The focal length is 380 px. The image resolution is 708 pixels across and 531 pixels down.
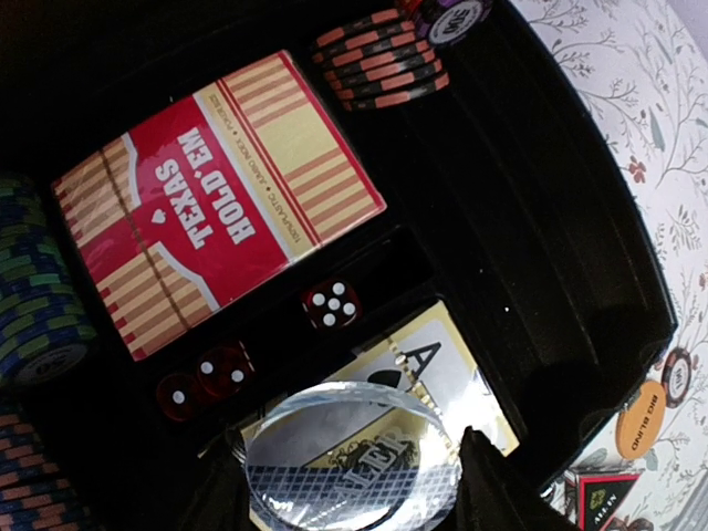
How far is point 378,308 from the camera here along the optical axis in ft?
0.39

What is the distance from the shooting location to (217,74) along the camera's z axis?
0.11 metres

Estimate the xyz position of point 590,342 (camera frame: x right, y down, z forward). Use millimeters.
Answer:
(97, 33, 130)

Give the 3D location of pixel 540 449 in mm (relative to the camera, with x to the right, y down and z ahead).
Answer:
(69, 69, 115)

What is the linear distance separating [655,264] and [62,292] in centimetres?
22.5

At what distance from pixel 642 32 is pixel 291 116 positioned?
306 millimetres

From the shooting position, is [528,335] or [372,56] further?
[528,335]

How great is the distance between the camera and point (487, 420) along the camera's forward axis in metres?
0.12

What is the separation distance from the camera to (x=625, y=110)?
18.2 cm

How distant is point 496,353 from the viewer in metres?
0.14

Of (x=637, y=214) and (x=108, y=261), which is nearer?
(x=108, y=261)

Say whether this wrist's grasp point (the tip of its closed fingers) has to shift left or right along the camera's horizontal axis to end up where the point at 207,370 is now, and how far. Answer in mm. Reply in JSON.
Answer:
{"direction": "left", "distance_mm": 43}

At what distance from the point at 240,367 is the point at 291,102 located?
8.4 centimetres

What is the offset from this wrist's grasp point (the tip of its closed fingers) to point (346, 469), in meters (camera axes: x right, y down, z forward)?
(-0.002, 0.010, 0.006)

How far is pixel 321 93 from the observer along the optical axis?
0.378 ft

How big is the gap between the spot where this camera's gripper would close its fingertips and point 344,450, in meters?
0.008

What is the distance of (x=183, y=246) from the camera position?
0.10 metres

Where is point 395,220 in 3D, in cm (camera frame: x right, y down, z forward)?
(1.4, -1.3, 11.8)

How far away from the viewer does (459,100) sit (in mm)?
127

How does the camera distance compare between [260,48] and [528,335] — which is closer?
[260,48]

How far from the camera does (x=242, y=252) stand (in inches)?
4.14

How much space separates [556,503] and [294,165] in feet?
0.66

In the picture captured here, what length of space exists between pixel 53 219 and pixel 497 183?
0.510 ft

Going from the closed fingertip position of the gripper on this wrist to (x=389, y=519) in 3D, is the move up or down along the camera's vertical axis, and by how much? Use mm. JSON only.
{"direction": "down", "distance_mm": 31}
